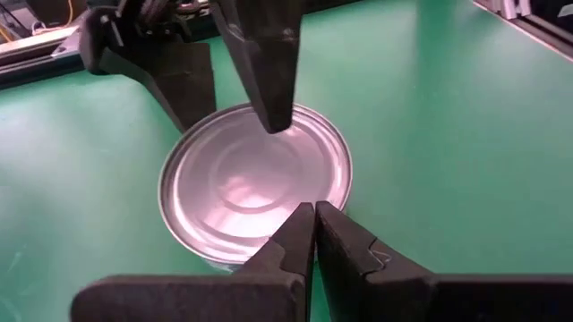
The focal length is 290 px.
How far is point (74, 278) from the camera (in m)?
0.136
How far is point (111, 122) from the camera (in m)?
0.215
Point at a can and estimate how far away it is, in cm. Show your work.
Position in the image: (242, 173)
Edge pixels: (165, 223), (335, 128)
Span in pixels = √((335 - 165)² + (223 - 128)²) = 195 px
True span ≈ 7.8 cm
Distance from the camera = focal length · true span / span in pixels = 290 · 7.8 / 195 = 11.6 cm
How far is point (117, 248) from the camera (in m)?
0.143
